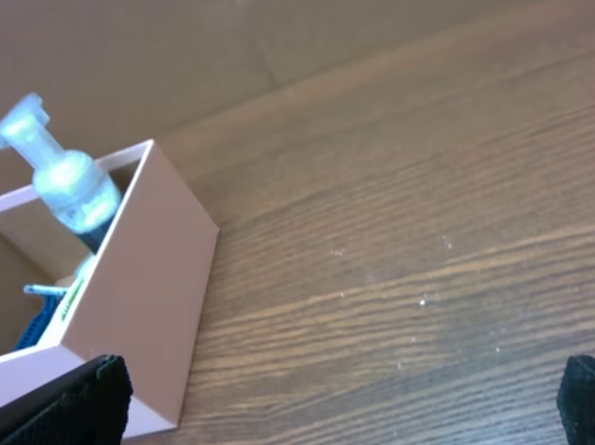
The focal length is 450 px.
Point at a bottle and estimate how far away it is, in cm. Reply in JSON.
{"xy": [77, 190], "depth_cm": 30.8}
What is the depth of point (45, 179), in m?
0.303
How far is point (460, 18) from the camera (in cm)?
53.8
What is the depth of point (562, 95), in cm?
38.7
